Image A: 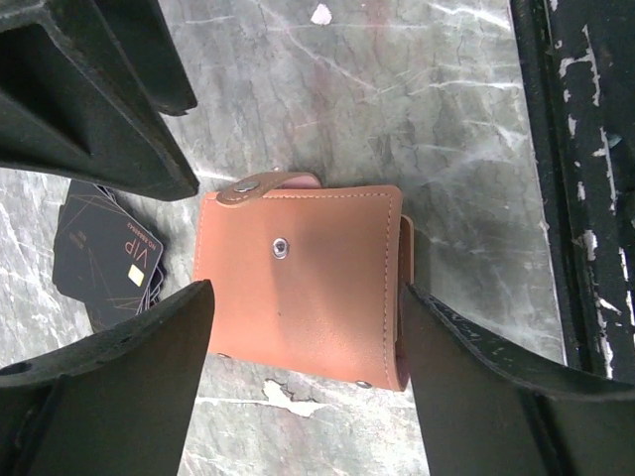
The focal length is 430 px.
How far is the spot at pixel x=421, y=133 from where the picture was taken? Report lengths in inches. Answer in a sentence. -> Relative to the camera, the spot at pixel x=421, y=133 sits at a depth of 6.6 inches.
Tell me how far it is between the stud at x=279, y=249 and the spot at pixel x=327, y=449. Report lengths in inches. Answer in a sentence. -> Taking depth into account, the stud at x=279, y=249 and the spot at pixel x=327, y=449 are 3.8 inches apart.
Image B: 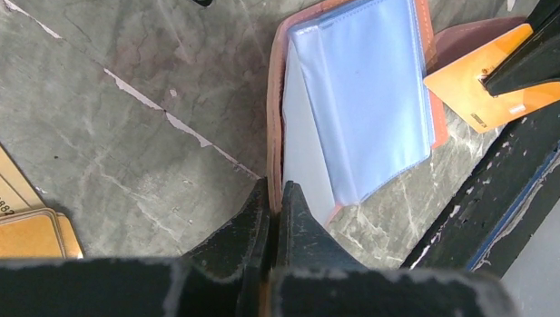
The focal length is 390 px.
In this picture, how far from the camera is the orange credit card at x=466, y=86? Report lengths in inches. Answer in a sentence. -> In this image, the depth of the orange credit card at x=466, y=86 is roughly 8.1 inches.
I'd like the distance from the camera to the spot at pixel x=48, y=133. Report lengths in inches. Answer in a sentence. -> The spot at pixel x=48, y=133 appears at a camera distance of 5.5 inches.
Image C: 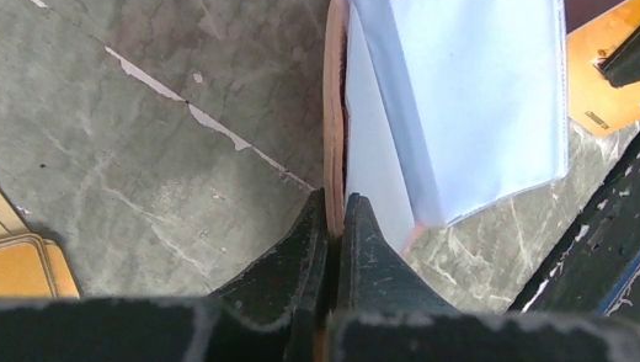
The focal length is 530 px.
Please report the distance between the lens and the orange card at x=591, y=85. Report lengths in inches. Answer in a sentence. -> Looking through the camera, the orange card at x=591, y=85 is about 7.5 inches away.
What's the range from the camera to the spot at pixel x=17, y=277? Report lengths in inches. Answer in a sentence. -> Looking through the camera, the spot at pixel x=17, y=277 is about 6.0 inches away.
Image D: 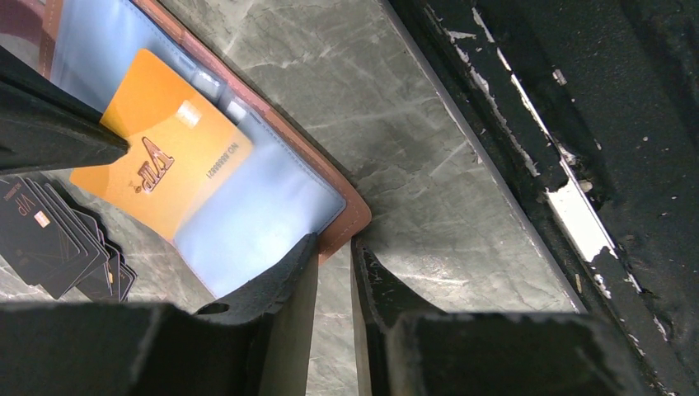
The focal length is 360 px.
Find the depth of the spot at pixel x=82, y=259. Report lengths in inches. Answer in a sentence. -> The spot at pixel x=82, y=259 is at a depth of 8.5 inches.
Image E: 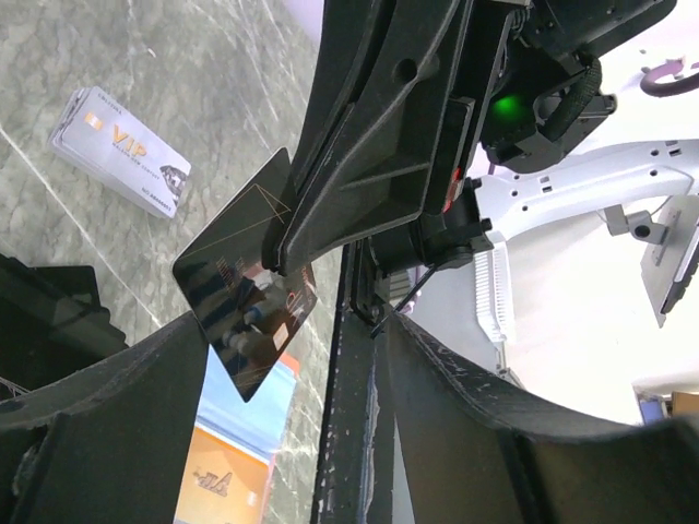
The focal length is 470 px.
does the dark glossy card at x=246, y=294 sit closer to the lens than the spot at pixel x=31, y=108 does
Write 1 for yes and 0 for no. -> 1
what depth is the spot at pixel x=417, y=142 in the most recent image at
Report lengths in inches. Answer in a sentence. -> The camera sees the spot at pixel x=417, y=142 in the most recent image at a depth of 7.7 inches.
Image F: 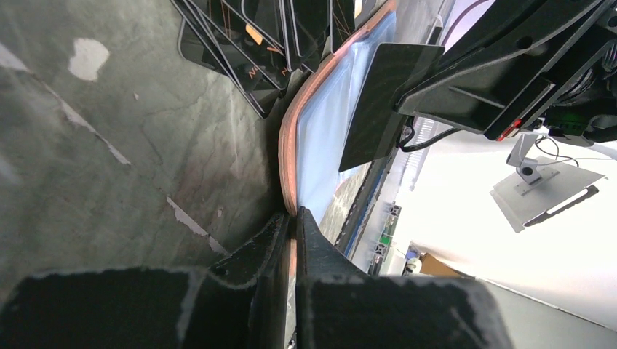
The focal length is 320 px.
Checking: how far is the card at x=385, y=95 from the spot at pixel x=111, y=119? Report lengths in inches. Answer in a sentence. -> From the card at x=385, y=95 to the spot at pixel x=111, y=119 it is 6.4 inches.
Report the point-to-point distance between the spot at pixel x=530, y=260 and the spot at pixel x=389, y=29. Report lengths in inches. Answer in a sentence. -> Measured in 3D, the distance from the spot at pixel x=530, y=260 to the spot at pixel x=389, y=29 is 83.9 inches.
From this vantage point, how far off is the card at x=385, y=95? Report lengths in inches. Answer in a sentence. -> The range from the camera to the card at x=385, y=95 is 7.6 inches.
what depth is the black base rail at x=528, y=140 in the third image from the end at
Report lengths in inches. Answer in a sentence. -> The distance from the camera to the black base rail at x=528, y=140 in the third image from the end is 4.4 inches.
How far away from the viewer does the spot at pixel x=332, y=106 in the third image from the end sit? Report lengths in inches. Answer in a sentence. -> The distance between the lens and the spot at pixel x=332, y=106 in the third image from the end is 5.2 inches.
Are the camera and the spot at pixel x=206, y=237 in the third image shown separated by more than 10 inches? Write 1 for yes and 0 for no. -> 0
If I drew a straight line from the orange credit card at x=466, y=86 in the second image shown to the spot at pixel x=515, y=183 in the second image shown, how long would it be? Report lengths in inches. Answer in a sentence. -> The vector from the orange credit card at x=466, y=86 in the second image shown to the spot at pixel x=515, y=183 in the second image shown has a length of 5.3 inches.
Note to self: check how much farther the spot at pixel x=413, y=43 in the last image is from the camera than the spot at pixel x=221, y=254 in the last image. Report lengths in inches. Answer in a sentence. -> Taking the spot at pixel x=221, y=254 in the last image as the reference, the spot at pixel x=413, y=43 in the last image is farther away by 9.0 inches.
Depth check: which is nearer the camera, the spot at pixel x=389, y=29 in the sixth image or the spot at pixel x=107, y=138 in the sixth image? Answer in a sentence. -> Between the spot at pixel x=389, y=29 in the sixth image and the spot at pixel x=107, y=138 in the sixth image, the one that comes first in depth is the spot at pixel x=107, y=138 in the sixth image.
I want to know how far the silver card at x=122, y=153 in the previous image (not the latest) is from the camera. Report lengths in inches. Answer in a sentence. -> Measured from the camera, the silver card at x=122, y=153 in the previous image (not the latest) is 12.0 inches away.
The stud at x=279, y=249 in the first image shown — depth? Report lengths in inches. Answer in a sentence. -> Measured from the camera, the stud at x=279, y=249 in the first image shown is 7.1 inches away.
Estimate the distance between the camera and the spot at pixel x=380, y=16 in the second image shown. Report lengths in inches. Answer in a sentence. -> From the lens, the spot at pixel x=380, y=16 in the second image shown is about 6.9 inches away.
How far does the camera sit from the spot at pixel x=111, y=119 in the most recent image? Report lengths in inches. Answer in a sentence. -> Measured from the camera, the spot at pixel x=111, y=119 in the most recent image is 2.4 inches away.
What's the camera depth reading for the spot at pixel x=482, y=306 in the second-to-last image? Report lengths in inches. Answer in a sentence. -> The spot at pixel x=482, y=306 in the second-to-last image is at a depth of 36.0 inches.
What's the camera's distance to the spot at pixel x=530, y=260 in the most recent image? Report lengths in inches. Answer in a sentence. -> The camera is separated from the spot at pixel x=530, y=260 in the most recent image by 71.4 inches.
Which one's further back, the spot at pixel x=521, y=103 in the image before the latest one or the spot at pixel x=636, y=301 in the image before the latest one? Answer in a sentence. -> From the camera's viewpoint, the farther of the spot at pixel x=521, y=103 in the image before the latest one and the spot at pixel x=636, y=301 in the image before the latest one is the spot at pixel x=636, y=301 in the image before the latest one.
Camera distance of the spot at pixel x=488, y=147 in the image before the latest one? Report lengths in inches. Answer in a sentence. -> Measured from the camera, the spot at pixel x=488, y=147 in the image before the latest one is 11.9 inches away.
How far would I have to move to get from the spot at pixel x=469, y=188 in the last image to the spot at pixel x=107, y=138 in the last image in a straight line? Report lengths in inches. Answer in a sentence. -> The real-world distance between the spot at pixel x=469, y=188 in the last image and the spot at pixel x=107, y=138 in the last image is approximately 64.1 inches.
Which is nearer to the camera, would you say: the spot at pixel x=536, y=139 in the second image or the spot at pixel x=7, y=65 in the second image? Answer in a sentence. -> Between the spot at pixel x=536, y=139 in the second image and the spot at pixel x=7, y=65 in the second image, the one closer to the camera is the spot at pixel x=7, y=65 in the second image.
